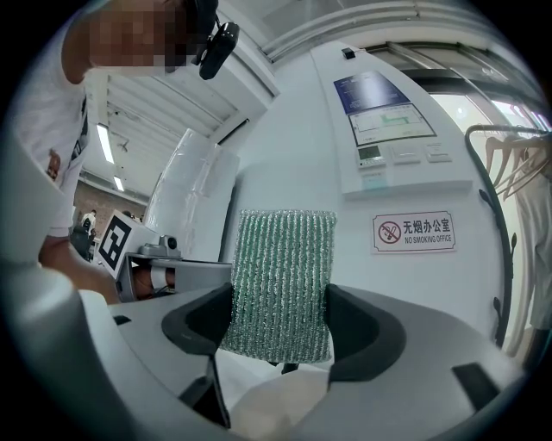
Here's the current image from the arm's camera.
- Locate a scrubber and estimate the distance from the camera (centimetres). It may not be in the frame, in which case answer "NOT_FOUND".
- (280, 283), 8.4 cm
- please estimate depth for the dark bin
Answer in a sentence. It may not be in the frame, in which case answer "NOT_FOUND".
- NOT_FOUND
